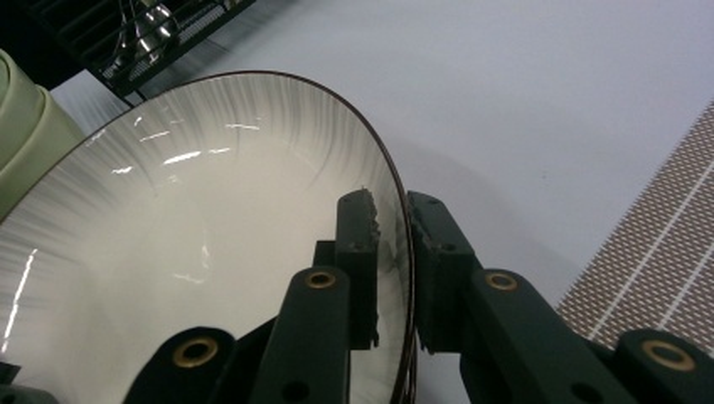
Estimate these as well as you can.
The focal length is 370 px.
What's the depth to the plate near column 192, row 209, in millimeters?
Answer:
193 mm.
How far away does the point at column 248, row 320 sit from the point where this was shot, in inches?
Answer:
5.9 in.
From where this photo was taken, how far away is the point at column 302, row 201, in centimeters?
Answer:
17.8 cm.
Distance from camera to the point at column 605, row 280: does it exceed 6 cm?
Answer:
Yes.
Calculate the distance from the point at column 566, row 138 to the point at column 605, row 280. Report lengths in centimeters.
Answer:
6.7 cm.
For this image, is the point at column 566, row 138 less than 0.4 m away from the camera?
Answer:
Yes.
